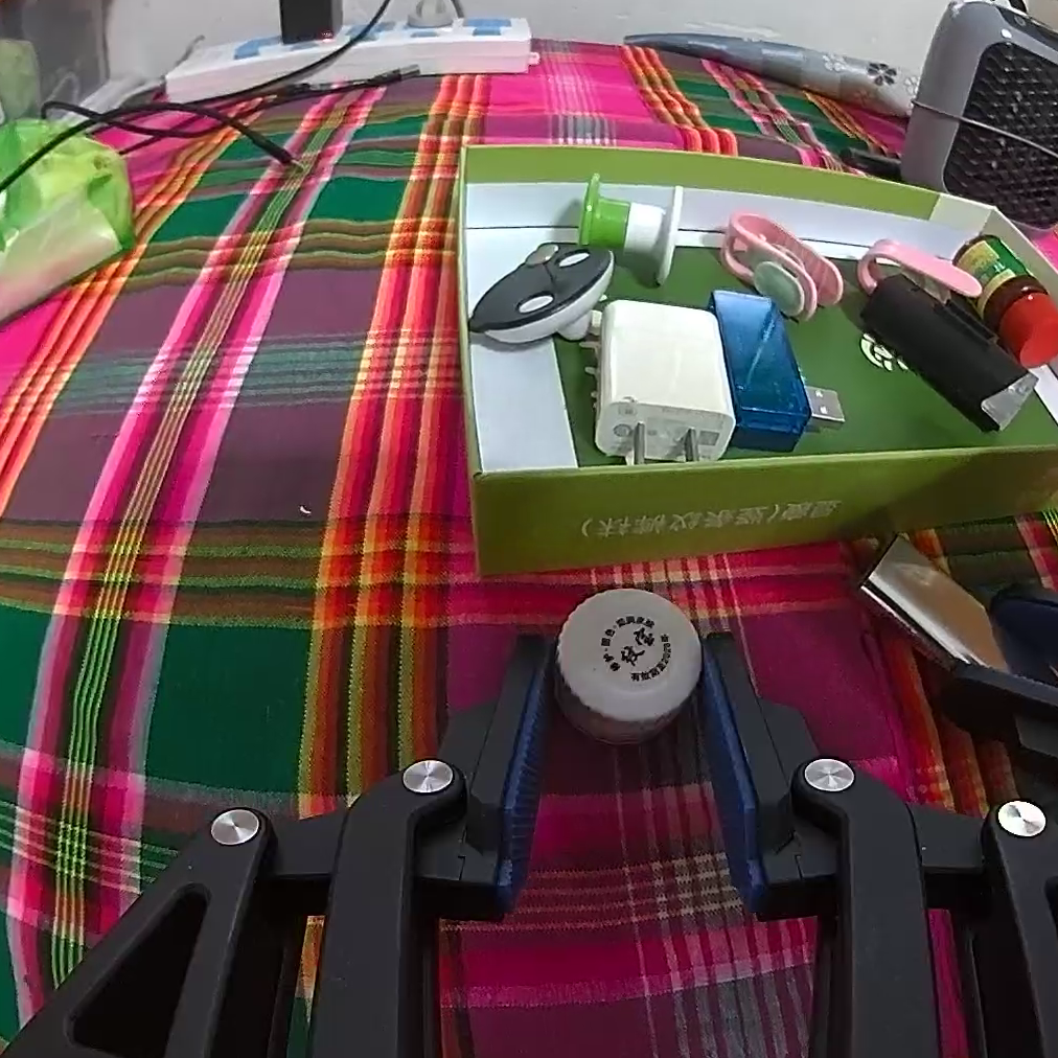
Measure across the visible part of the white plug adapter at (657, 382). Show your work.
Real span ≈ 3.2 cm
Edges: (597, 382), (728, 384)
Apparent span = sqrt((728 - 597)^2 + (384 - 382)^2) = 131 px
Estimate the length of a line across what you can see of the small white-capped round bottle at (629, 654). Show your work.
Real span ≈ 2.9 cm
Edges: (629, 589), (629, 741)
Apparent span = 741 - 589 = 152 px
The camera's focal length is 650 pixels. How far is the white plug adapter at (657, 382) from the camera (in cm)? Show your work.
Depth = focal length * real span / apparent span = 650 * 3.2 / 131 = 15.9 cm
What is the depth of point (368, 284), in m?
0.19
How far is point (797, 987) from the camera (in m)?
0.09
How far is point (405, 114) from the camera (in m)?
0.28
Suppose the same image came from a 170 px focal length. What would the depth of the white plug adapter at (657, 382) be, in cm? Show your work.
Depth = focal length * real span / apparent span = 170 * 3.2 / 131 = 4.2 cm
